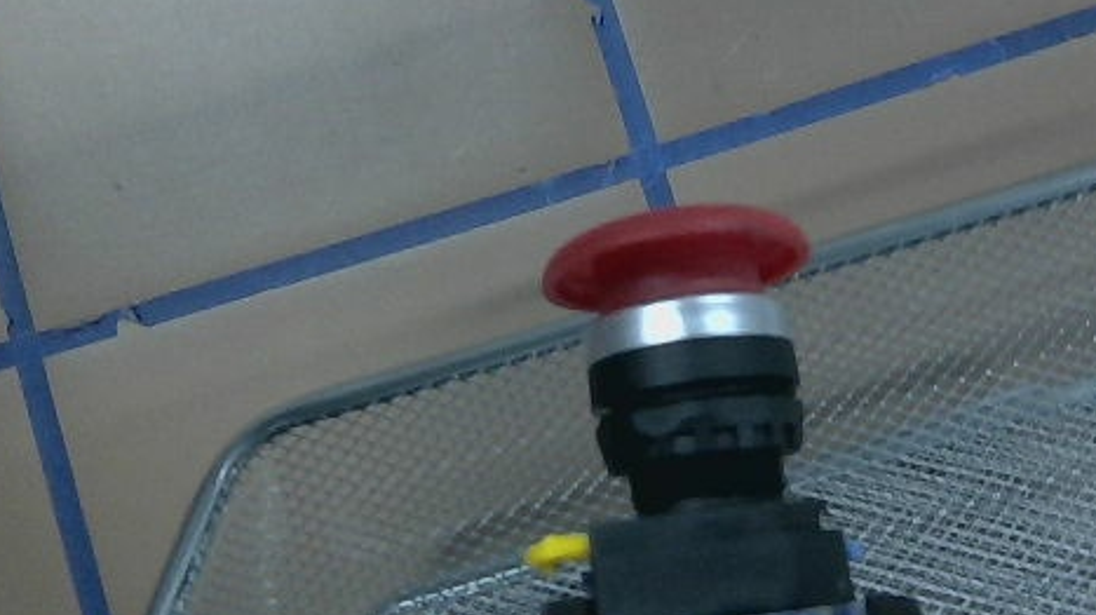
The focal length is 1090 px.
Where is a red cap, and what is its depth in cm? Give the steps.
Position in the image: (693, 249)
Edges: (545, 275), (803, 236)
Span in the image = sqrt((803 - 545)^2 + (275 - 236)^2) = 261 px
True span: about 3.9 cm
Depth = focal length * true span / span in the image = 1090 * 3.9 / 261 = 16.3 cm
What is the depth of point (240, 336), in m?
0.40
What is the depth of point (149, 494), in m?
0.40
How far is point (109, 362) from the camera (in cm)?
40.0
